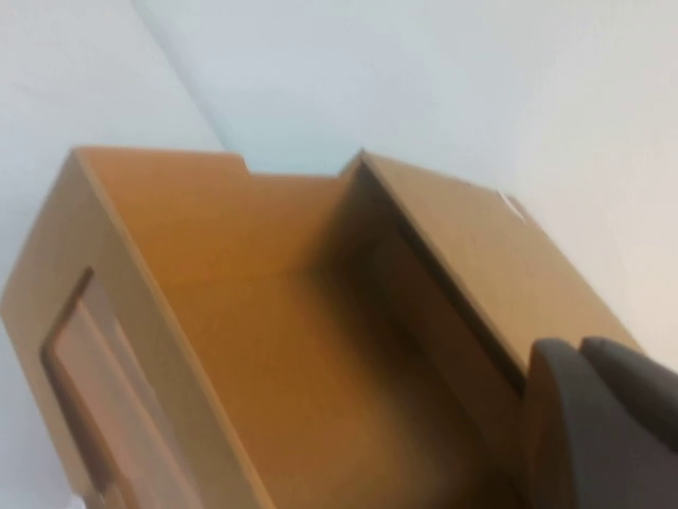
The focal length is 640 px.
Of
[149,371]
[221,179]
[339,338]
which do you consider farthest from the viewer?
[339,338]

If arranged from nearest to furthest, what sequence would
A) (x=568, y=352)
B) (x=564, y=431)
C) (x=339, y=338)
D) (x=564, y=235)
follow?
(x=564, y=431) < (x=568, y=352) < (x=339, y=338) < (x=564, y=235)

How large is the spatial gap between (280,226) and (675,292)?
40.5cm

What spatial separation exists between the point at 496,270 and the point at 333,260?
143 mm

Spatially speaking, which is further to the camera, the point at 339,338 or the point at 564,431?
the point at 339,338

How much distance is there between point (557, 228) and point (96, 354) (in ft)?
1.652

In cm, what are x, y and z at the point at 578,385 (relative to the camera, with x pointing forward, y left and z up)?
(9.1, -3.5, -1.8)

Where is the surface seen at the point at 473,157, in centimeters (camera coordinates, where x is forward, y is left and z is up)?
(69.1, -15.3, 11.2)

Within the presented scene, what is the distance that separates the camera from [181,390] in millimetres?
252

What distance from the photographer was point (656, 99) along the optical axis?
0.586 meters

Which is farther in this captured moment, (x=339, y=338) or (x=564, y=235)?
(x=564, y=235)

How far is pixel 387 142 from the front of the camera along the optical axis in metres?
0.739

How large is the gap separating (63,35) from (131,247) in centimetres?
66.6

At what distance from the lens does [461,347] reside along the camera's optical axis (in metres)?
0.542

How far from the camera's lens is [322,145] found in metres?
0.786

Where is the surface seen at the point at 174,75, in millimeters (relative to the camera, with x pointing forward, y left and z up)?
(950, 230, 274)

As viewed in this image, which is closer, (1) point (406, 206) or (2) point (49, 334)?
(2) point (49, 334)

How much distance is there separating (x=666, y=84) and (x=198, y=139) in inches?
22.24

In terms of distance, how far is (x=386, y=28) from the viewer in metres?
0.718

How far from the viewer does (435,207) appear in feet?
1.552

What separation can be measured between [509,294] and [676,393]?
14.90 inches

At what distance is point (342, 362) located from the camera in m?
0.493

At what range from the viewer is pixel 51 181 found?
2.064ft
